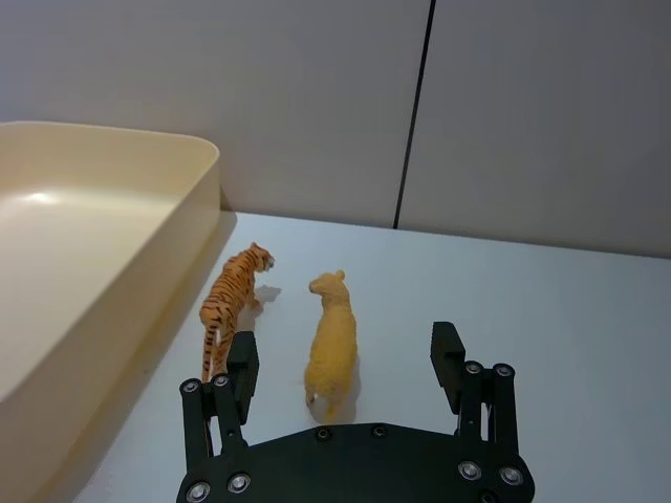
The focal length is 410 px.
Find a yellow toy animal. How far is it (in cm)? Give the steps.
Pixel: (331, 351)
Endpoints: (312, 345), (357, 347)
Span in the image = √((357 - 312)² + (347 - 345)²) = 45 px
Physical span ≈ 2.7 cm
Depth = focal length · physical span / span in the image = 410 · 2.7 / 45 = 24.6 cm
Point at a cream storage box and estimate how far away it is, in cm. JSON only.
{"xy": [157, 146], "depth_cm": 41.4}
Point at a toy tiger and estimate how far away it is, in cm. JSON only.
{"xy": [233, 299], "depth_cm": 27.2}
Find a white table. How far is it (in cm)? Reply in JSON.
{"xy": [546, 314], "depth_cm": 35.2}
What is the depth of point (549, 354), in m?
0.318
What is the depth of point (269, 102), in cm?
38.3
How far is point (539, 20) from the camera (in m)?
0.314
